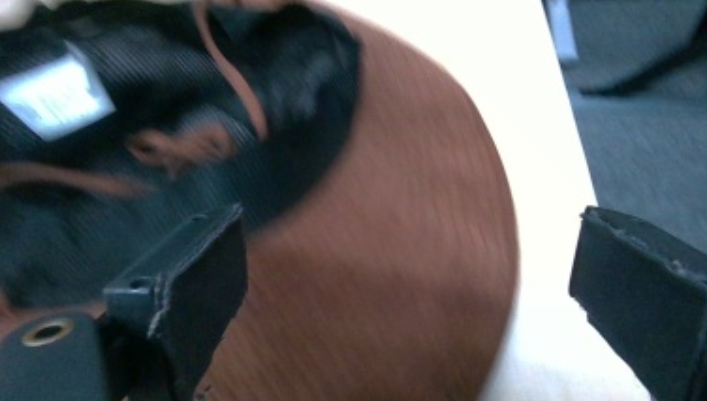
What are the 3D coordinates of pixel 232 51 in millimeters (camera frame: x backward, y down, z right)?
(-235, -84, -68)

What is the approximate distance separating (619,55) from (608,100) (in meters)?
0.282

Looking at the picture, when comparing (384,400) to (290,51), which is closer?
(384,400)

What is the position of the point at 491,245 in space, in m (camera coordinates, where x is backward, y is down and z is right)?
(-0.199, 0.022, 0.068)

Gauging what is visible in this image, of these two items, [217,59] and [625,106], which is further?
[625,106]

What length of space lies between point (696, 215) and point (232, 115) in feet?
3.518

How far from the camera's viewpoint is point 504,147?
0.243 meters

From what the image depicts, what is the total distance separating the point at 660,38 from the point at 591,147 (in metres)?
0.671

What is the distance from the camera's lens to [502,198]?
21.7cm

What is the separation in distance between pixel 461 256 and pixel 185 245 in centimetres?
14.7

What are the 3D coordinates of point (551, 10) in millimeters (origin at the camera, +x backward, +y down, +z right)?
(-1486, -700, 732)

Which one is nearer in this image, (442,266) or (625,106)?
(442,266)

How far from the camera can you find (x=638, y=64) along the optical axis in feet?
4.196

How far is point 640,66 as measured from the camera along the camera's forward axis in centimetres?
126.8

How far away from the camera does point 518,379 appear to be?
0.157 meters

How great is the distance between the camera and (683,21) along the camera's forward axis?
4.656 feet

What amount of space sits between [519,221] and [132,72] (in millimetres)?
216

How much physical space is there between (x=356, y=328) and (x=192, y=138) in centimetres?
12.9

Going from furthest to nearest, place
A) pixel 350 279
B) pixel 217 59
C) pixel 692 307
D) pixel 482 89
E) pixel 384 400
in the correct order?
pixel 482 89
pixel 217 59
pixel 350 279
pixel 384 400
pixel 692 307

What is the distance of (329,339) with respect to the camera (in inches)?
6.87

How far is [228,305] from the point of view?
0.297 ft

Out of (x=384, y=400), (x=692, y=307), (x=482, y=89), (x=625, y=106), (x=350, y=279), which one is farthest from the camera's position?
(x=625, y=106)

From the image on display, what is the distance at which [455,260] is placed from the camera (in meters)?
0.196
